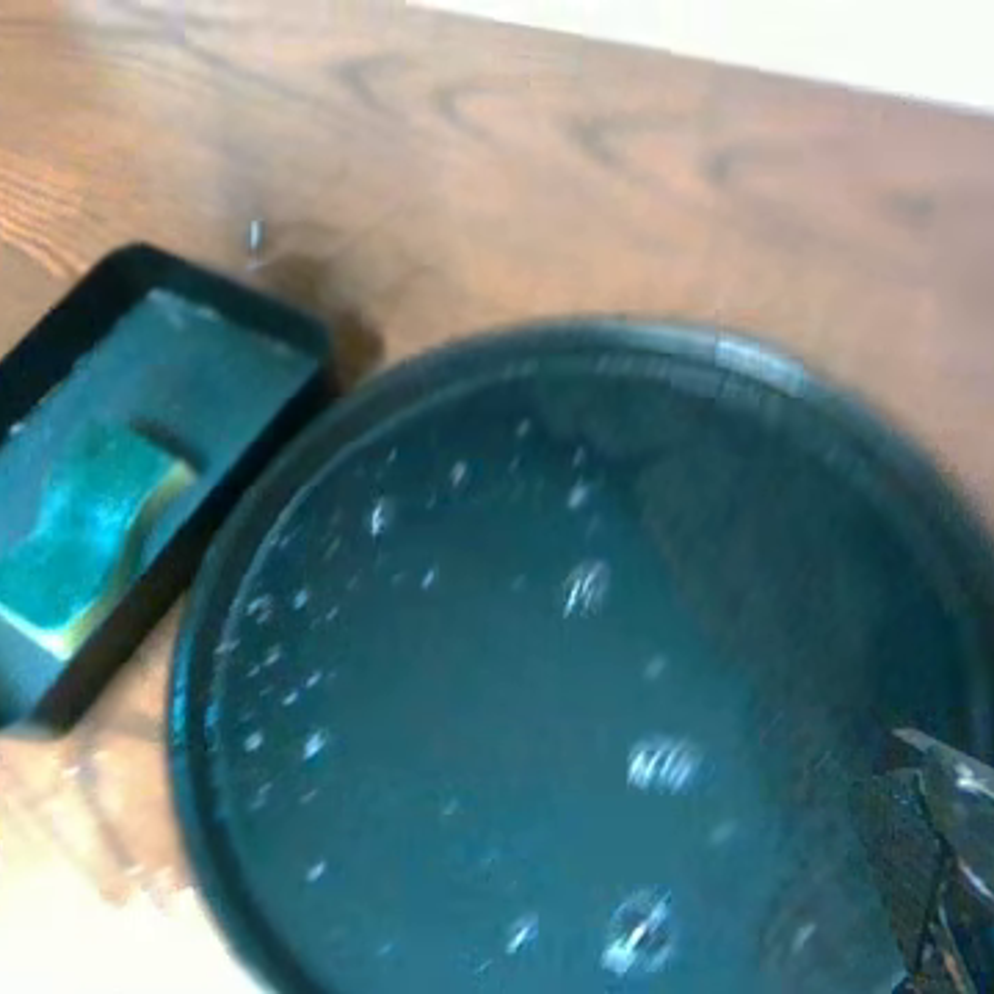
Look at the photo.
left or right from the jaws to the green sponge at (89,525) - Left.
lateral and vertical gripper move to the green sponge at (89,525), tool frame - Left 0.164 m, then down 0.139 m.
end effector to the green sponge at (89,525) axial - 0.347 m.
